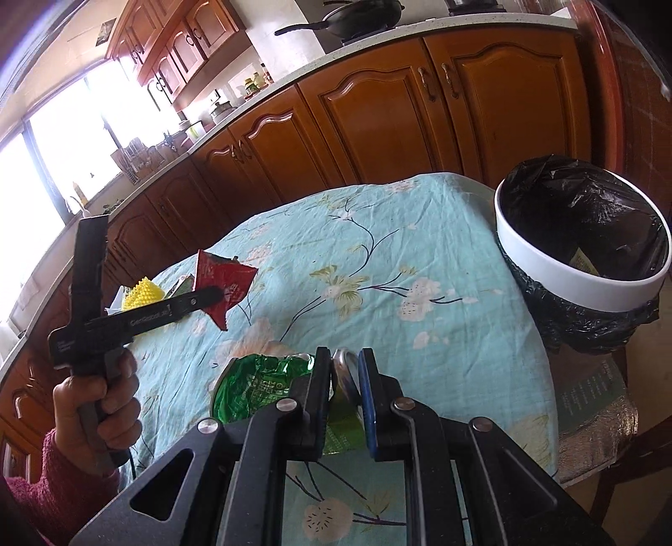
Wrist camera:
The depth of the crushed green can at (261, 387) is 127 mm.
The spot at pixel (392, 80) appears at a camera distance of 571 mm.
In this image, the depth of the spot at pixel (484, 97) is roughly 490 mm.
